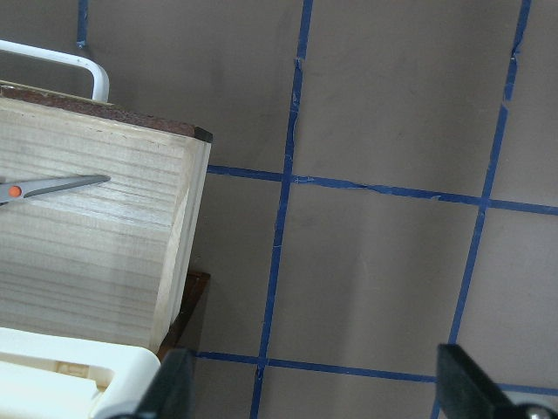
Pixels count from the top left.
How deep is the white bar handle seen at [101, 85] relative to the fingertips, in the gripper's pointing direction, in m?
0.172 meters

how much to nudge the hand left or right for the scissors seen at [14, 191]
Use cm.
left 25.5 centimeters

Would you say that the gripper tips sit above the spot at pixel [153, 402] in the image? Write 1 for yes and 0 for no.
1

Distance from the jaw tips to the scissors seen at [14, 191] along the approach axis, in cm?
20.8 centimeters

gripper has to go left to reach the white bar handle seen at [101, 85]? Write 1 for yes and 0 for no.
1

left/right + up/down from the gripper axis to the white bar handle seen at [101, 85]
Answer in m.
left 0.155 meters and up 0.139 meters

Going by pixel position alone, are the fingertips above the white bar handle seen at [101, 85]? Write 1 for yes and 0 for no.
0

